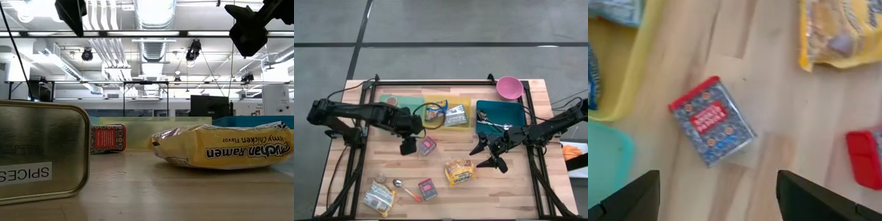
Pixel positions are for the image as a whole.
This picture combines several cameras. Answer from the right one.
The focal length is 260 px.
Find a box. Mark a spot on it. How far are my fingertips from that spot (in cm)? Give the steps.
Where the fingertips would meet: at (720, 180), depth ≈ 11.0 cm
Box: at (712, 121), depth ≈ 28.0 cm
Ahead = object depth - fingertip depth = 28.0 - 11.0 = 17.0 cm
Right of the fingertips ≈ 0.7 cm
Down from the fingertips ≈ -3.4 cm
Distance = sqrt(ahead^2 + right^2 + down^2) = sqrt(17.0^2 + 0.7^2 + (-3.4)^2) = 17.4 cm
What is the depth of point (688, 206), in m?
0.324
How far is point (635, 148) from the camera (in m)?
0.326
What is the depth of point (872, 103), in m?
0.318
